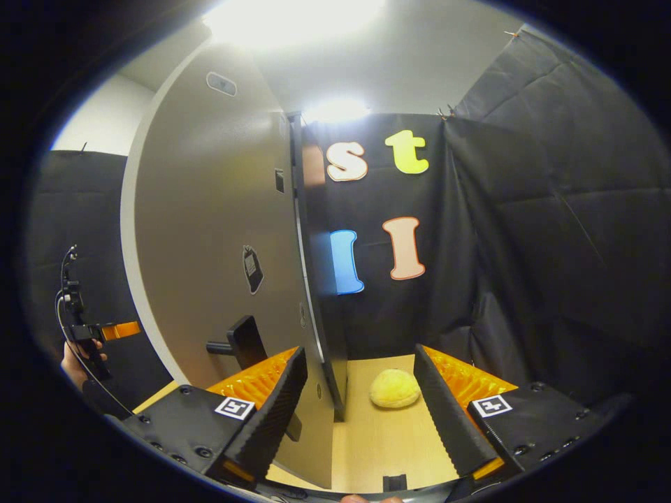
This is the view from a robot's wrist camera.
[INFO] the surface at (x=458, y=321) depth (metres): 0.892
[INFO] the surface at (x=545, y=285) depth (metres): 0.406
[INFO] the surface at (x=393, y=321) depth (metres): 0.968
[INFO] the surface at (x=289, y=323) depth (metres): 0.308
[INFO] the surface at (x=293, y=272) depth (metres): 0.357
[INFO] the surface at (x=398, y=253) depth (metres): 0.955
